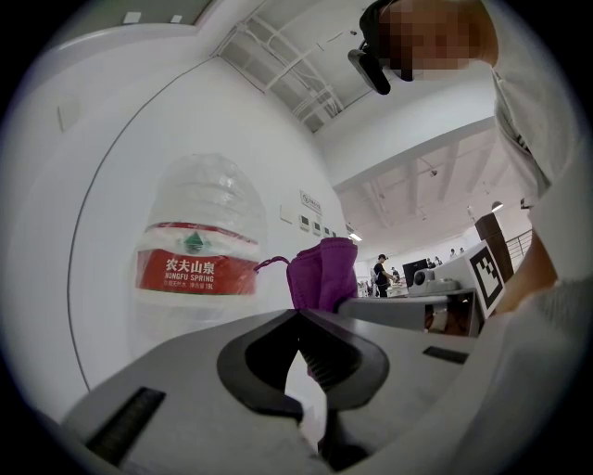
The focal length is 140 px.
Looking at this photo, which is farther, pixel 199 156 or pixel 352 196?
pixel 352 196

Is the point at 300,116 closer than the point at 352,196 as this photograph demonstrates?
Yes

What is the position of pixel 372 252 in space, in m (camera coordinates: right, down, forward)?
(3.119, 0.646, 5.309)

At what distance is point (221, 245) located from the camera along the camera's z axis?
0.632 feet

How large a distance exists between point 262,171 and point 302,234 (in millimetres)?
421

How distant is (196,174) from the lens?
0.676 feet

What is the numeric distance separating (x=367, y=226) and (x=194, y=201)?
5.730 m

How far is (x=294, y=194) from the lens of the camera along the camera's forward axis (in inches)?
34.65

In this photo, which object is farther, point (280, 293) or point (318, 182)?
point (318, 182)

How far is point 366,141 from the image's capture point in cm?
138.5

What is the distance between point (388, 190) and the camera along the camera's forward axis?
329.6 centimetres

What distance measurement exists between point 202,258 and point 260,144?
880mm

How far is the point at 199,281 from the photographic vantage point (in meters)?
0.158

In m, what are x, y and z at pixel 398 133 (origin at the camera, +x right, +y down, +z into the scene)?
(1.126, -1.149, 1.127)

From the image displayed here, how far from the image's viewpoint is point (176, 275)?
0.145 meters

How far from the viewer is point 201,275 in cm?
16.2

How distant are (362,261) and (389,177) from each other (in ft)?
11.810
